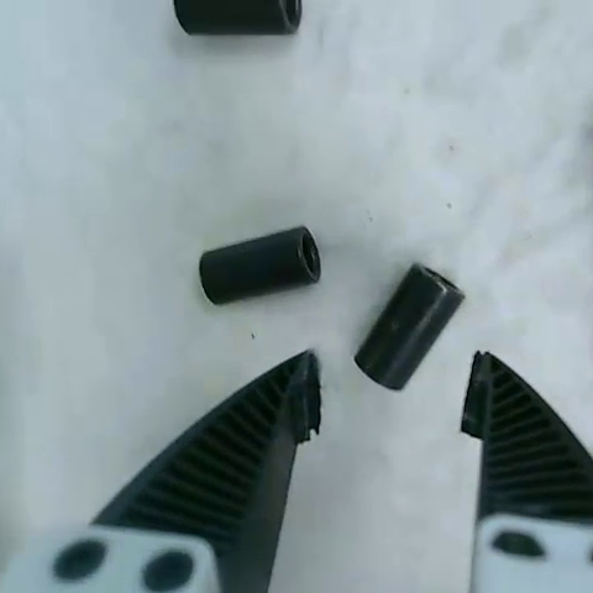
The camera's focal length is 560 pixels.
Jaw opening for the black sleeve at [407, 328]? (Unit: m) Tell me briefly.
The span of the black sleeve at [407, 328] from edge to edge is 0.018 metres.

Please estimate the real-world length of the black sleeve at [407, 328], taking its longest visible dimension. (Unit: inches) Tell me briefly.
The actual length of the black sleeve at [407, 328] is close to 1.5 inches.

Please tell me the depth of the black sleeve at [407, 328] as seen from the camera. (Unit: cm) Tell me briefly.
The z-distance from the camera to the black sleeve at [407, 328] is 16.7 centimetres.

